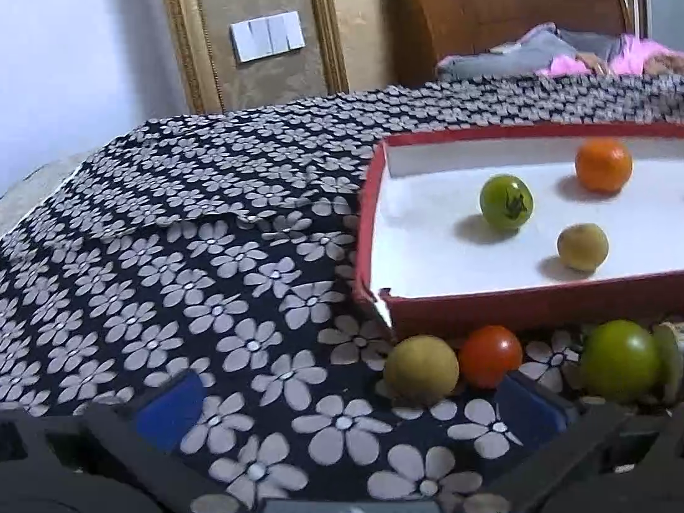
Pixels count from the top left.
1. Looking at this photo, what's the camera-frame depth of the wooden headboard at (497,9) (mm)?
~1298 millimetres
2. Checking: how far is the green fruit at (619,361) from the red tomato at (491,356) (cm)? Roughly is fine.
~5 centimetres
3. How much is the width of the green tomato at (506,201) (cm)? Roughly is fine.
~3 centimetres
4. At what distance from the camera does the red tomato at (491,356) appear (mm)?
~179 millimetres
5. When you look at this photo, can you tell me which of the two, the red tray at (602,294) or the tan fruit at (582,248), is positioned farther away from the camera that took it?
the tan fruit
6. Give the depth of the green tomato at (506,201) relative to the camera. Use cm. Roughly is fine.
~26 centimetres
